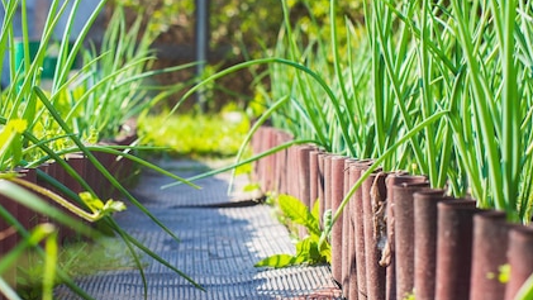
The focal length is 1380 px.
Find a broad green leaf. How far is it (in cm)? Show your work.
Pixel: (298, 258)
Opposite edges: (256, 266), (318, 248)
Apparent size = √((318 - 256)² + (266 - 248)²) = 65 px
Real size ≈ 11.0 cm
Depth = focal length × real size / apparent size = 1380 × 11.0 / 65 = 233.5 cm
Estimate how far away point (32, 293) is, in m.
2.15
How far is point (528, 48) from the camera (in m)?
2.02
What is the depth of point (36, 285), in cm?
213.5
